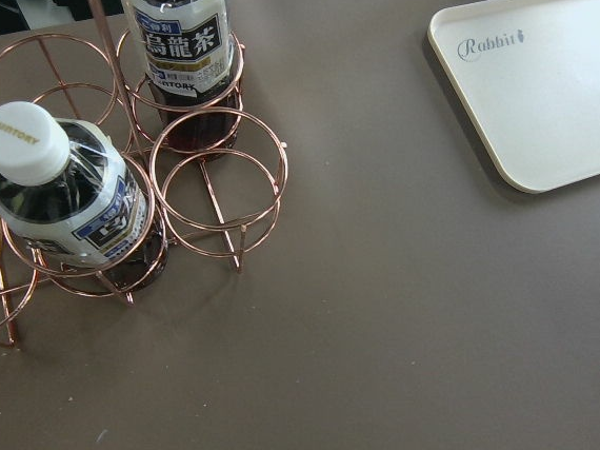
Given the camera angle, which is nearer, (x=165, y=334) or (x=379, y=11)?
(x=165, y=334)

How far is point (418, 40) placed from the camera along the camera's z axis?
517mm

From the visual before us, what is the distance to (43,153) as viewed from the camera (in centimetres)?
19.7

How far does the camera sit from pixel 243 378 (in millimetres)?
378

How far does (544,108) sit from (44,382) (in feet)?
1.702

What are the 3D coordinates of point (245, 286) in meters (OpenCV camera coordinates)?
(-0.045, 0.050, 0.403)

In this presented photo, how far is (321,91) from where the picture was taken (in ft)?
1.567

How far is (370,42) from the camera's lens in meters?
0.507

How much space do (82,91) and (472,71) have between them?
38.4cm

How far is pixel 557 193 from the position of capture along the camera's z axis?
1.559 feet

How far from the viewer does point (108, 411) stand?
35.7cm

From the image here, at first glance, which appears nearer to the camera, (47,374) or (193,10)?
(193,10)

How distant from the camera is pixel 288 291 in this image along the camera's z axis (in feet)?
1.333

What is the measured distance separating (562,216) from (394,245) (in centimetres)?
17.0

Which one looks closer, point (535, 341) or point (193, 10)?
point (193, 10)

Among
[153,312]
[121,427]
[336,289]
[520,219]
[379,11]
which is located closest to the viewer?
[121,427]

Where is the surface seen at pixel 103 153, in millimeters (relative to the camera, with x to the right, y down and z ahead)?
(-93, -34, 230)

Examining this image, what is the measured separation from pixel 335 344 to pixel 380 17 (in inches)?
13.59

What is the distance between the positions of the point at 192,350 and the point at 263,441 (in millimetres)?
86

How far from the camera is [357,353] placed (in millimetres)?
397

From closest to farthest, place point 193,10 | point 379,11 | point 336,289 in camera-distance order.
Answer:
point 193,10, point 336,289, point 379,11

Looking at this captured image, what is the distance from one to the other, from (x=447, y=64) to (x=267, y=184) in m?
0.225

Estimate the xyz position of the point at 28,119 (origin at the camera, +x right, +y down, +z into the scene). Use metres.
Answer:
(-0.112, -0.043, 0.198)
